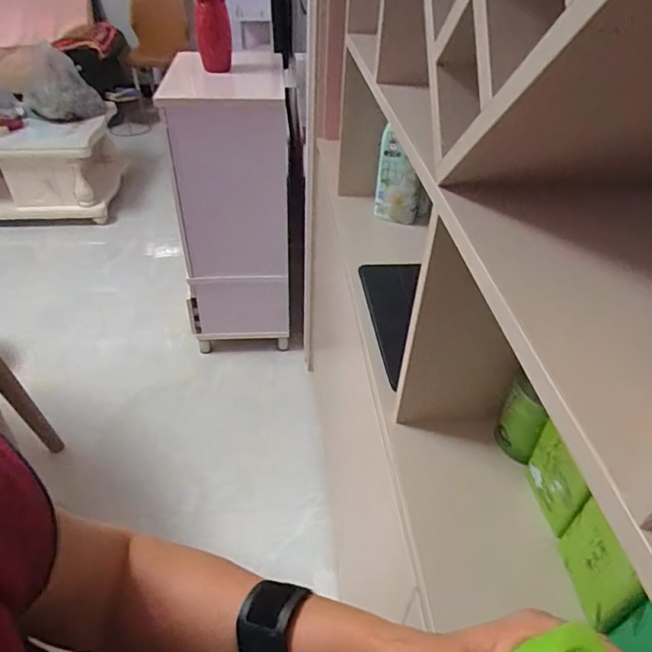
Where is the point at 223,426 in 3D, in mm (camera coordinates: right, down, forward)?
(-372, 367, 1855)

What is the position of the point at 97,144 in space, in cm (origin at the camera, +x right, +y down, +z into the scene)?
(-114.8, -91.4, 257.1)

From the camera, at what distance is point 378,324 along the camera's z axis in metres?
0.93

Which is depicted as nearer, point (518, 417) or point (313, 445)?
point (518, 417)

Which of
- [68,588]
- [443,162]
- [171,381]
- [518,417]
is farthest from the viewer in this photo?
[171,381]

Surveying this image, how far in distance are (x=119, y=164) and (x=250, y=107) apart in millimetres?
1524

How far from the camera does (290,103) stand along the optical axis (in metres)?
2.58

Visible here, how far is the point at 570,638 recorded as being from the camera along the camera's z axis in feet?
0.65

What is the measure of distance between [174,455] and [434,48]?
165.4cm

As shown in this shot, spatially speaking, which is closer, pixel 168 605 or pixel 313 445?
pixel 168 605

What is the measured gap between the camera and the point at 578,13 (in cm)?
24.5

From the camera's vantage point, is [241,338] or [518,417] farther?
[241,338]

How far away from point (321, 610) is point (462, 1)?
17.10 inches

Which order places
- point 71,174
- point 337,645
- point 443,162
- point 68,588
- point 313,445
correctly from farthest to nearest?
1. point 71,174
2. point 313,445
3. point 443,162
4. point 68,588
5. point 337,645

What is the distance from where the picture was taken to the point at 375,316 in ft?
3.06

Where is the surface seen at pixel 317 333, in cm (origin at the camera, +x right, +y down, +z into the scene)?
(-3.5, 3.2, 201.9)

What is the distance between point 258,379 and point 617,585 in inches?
62.55

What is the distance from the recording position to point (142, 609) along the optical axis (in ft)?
1.08

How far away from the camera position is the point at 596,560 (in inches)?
18.52

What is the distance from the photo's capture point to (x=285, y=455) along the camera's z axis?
1780mm

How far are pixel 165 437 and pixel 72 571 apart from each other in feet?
5.27

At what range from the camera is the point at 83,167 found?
251.4cm

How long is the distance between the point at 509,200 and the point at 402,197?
0.54m
